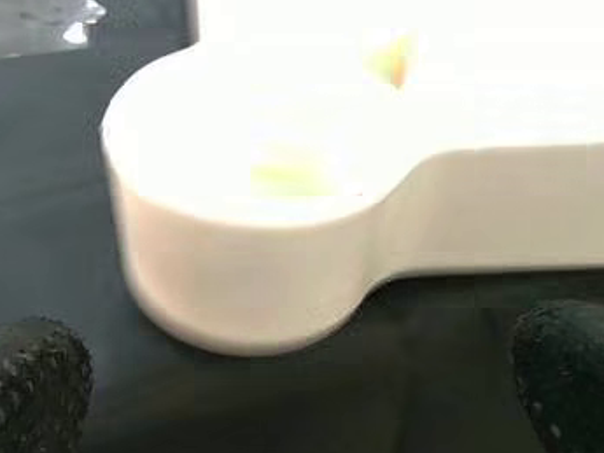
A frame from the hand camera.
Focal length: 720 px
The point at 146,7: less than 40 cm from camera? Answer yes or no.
Yes
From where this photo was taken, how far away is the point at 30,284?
16 cm
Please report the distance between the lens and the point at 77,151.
20 cm
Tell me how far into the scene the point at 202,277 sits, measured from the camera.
14 cm
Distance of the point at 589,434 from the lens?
8 cm
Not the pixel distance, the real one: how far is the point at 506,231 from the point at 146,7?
16 cm
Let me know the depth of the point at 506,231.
16 cm
